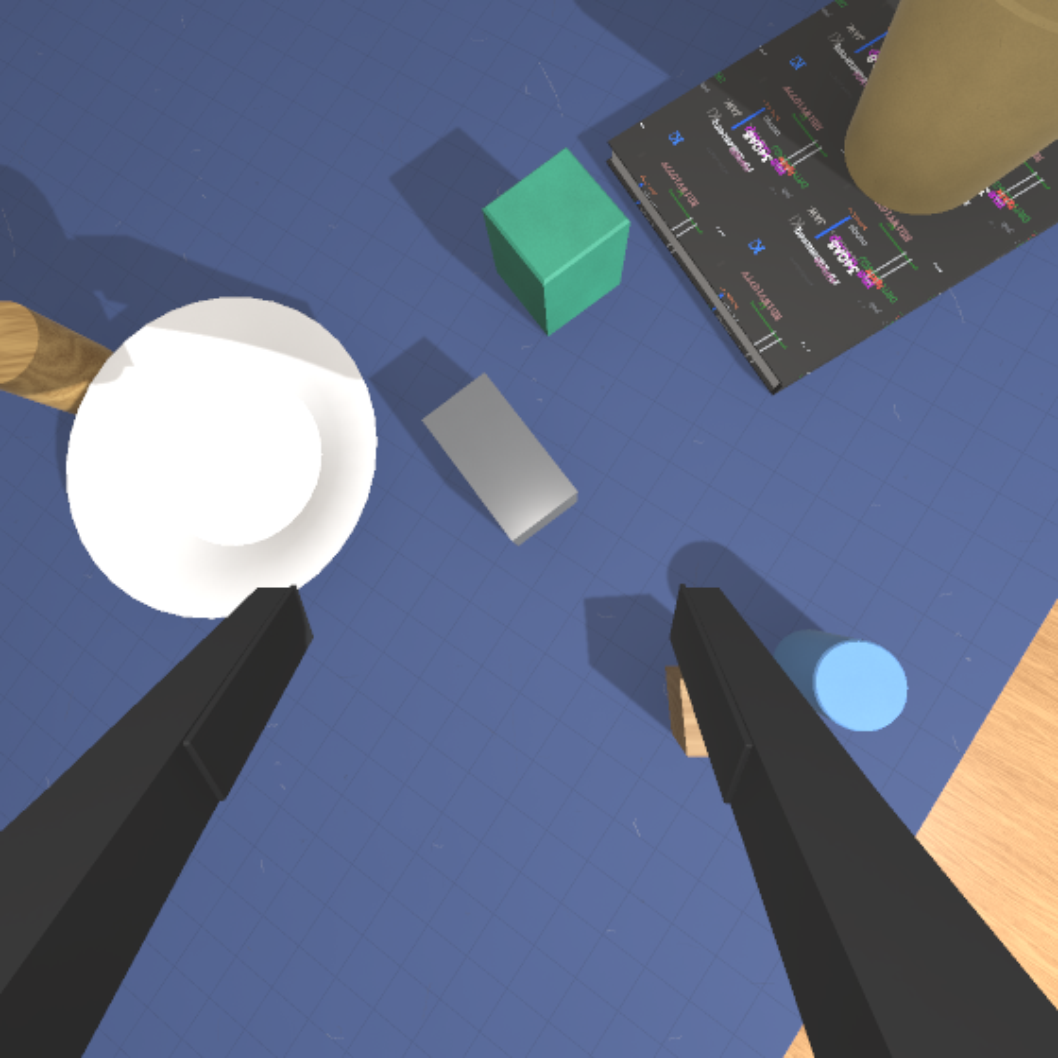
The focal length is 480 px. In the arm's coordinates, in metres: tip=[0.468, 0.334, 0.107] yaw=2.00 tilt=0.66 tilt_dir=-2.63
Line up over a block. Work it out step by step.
Block: at (501, 460)
Going straight down, the gripper lands at: (529, 595)
Error right in the image: about -0.009 m
Error up in the image: about 0.053 m
Image right, in the arm's axes = (cos(yaw), sin(yaw)) = (cos(2.00), sin(2.00)) = (-0.416, 0.909)
Image up, in the arm's axes = (-sin(yaw), cos(yaw)) = (-0.909, -0.416)
Move = error right * image right + error up * image up = -0.009 * (-0.416, 0.909) + 0.053 * (-0.909, -0.416) = (-0.044, -0.030) m
Target = tip + move = (0.468, 0.334) + (-0.044, -0.030) = (0.424, 0.304) m
Distance to move = sqrt((-0.044)^2 + (-0.030)^2) = 0.053 m
Lined up already (within 0.02 m)? 0.053 >= 0.02, so no
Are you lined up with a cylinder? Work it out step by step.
Cylinder: at (845, 677)
Going straight down, the gripper lands at: (529, 595)
Error right in the image: about 0.110 m
Error up in the image: about -0.027 m
Image right, in the arm's axes = (cos(yaw), sin(yaw)) = (cos(2.00), sin(2.00)) = (-0.416, 0.909)
Image up, in the arm's axes = (-sin(yaw), cos(yaw)) = (-0.909, -0.416)
Move = error right * image right + error up * image up = 0.110 * (-0.416, 0.909) + (-0.027) * (-0.909, -0.416) = (-0.021, 0.111) m
Target = tip + move = (0.468, 0.334) + (-0.021, 0.111) = (0.447, 0.445) m
Distance to move = sqrt((-0.021)^2 + 0.111^2) = 0.113 m
Lined up (within 0.02 m)? 0.113 >= 0.02, so no
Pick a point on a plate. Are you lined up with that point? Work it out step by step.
Plate: at (220, 456)
Going straight down, the gripper lands at: (529, 595)
Error right in the image: about -0.144 m
Error up in the image: about 0.064 m
Image right, in the arm's axes = (cos(yaw), sin(yaw)) = (cos(2.00), sin(2.00)) = (-0.416, 0.909)
Image up, in the arm's axes = (-sin(yaw), cos(yaw)) = (-0.909, -0.416)
Move = error right * image right + error up * image up = -0.144 * (-0.416, 0.909) + 0.064 * (-0.909, -0.416) = (0.002, -0.158) m
Target = tip + move = (0.468, 0.334) + (0.002, -0.158) = (0.470, 0.176) m
Distance to move = sqrt(0.002^2 + (-0.158)^2) = 0.158 m
Lined up (within 0.02 m)? 0.158 >= 0.02, so no
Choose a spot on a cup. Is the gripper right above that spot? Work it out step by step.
Cup: at (955, 101)
Going straight down, the gripper lands at: (529, 595)
Error right in the image: about 0.142 m
Error up in the image: about 0.158 m
Image right, in the arm's axes = (cos(yaw), sin(yaw)) = (cos(2.00), sin(2.00)) = (-0.416, 0.909)
Image up, in the arm's axes = (-sin(yaw), cos(yaw)) = (-0.909, -0.416)
Move = error right * image right + error up * image up = 0.142 * (-0.416, 0.909) + 0.158 * (-0.909, -0.416) = (-0.203, 0.063) m
Target = tip + move = (0.468, 0.334) + (-0.203, 0.063) = (0.265, 0.397) m
Distance to move = sqrt((-0.203)^2 + 0.063^2) = 0.213 m
Lined up (within 0.02 m)? 0.213 >= 0.02, so no
